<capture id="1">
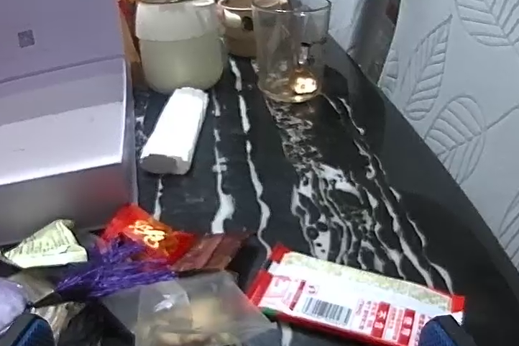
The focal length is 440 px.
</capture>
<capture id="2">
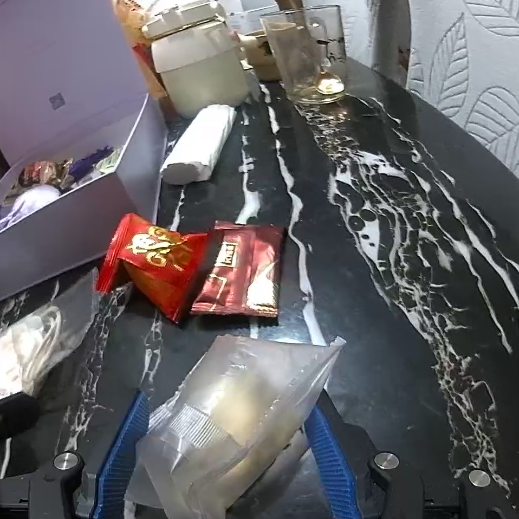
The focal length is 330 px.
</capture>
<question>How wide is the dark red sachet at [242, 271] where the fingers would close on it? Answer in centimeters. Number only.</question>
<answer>3.7</answer>
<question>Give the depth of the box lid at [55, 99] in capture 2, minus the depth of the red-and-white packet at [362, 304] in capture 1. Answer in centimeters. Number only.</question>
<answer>5.2</answer>
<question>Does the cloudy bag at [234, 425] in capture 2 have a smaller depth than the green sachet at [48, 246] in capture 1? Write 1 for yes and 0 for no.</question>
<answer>1</answer>
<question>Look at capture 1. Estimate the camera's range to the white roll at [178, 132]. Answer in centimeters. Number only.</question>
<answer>41.3</answer>
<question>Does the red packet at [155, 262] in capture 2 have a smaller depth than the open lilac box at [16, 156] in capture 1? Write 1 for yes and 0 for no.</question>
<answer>1</answer>
